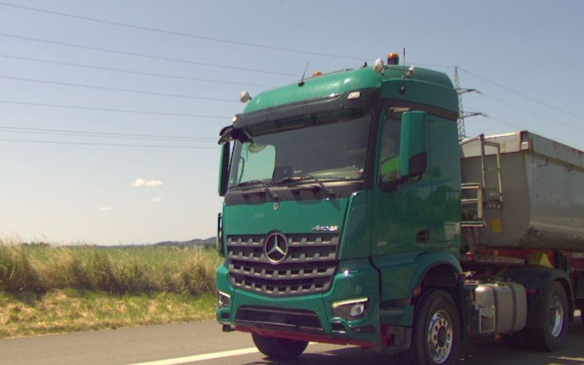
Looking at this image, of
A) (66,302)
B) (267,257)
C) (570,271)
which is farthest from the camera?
(66,302)

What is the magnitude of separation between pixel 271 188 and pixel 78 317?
23.2 ft

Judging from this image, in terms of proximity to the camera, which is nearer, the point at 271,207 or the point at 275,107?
the point at 271,207

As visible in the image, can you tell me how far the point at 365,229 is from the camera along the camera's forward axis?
7.36m

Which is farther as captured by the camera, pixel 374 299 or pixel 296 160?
pixel 296 160

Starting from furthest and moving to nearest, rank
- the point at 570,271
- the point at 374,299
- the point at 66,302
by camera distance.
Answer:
the point at 66,302, the point at 570,271, the point at 374,299

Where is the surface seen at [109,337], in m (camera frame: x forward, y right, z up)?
(10.76, -3.06, -2.51)

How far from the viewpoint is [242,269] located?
845 centimetres

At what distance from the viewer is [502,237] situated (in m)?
11.1

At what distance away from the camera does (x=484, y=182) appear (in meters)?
10.1

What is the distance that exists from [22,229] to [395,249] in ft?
32.6

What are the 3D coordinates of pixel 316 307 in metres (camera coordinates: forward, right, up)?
(7.58, 0.27, -1.36)

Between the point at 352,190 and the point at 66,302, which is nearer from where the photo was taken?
the point at 352,190

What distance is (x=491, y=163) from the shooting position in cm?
1082

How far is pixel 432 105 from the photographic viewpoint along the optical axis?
26.7 feet

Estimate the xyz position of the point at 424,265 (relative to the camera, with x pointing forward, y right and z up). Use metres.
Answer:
(7.81, 1.44, -0.90)

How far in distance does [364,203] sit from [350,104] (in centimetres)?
118

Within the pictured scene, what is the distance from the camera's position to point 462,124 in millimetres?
8942

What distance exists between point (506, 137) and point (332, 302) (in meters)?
4.57

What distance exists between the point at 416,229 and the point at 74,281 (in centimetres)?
1001

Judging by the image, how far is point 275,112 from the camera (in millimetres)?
8639

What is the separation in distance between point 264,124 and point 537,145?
13.6 ft

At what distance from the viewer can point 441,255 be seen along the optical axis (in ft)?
26.7
